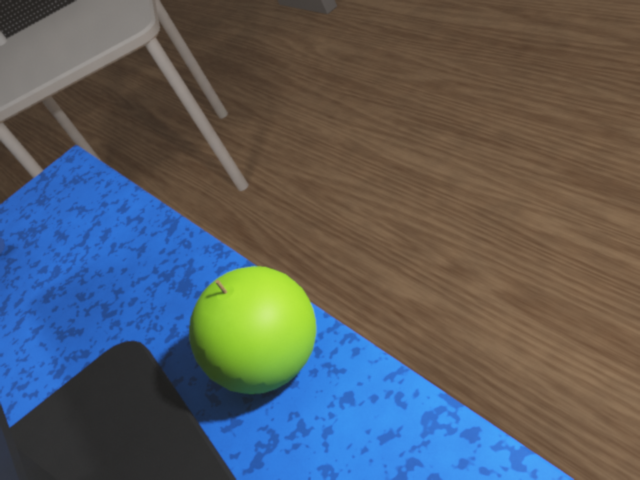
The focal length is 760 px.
I need to know which is nearer the camera, the spot at pixel 170,141 or the spot at pixel 57,427.
Answer: The spot at pixel 57,427
I need to know which is nearer the camera, the spot at pixel 576,319 or the spot at pixel 45,457.
Answer: The spot at pixel 45,457
I need to know which is nearer the camera, the spot at pixel 567,418 or the spot at pixel 230,204.
Answer: The spot at pixel 567,418
Work out how far the spot at pixel 230,204 is from the spot at pixel 45,457. Answer in cm.
Answer: 135.5 centimetres
From the camera, how far is the spot at pixel 111,374 (cm)?
Answer: 53.8 centimetres
how far the spot at pixel 57,427 from the spot at pixel 576,319
Answer in cm.
Answer: 91.3 centimetres
